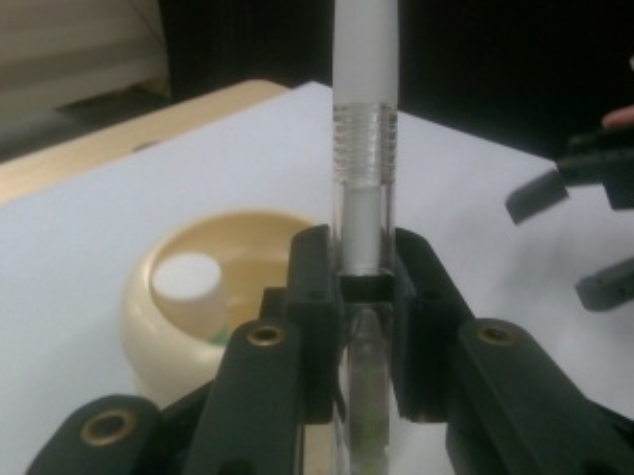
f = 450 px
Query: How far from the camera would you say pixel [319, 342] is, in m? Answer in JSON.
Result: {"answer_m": 0.074}
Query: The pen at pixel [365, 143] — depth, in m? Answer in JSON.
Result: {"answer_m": 0.081}
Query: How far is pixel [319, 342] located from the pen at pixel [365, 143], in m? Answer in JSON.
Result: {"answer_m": 0.035}
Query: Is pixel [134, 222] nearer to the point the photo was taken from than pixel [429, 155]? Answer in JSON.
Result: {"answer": true}
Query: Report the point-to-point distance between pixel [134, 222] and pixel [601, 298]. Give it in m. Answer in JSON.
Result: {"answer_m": 0.310}
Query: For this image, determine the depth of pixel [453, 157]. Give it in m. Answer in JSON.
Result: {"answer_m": 0.471}
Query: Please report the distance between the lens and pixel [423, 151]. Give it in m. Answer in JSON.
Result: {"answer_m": 0.478}
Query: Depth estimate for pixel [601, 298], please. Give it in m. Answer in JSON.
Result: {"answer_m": 0.233}
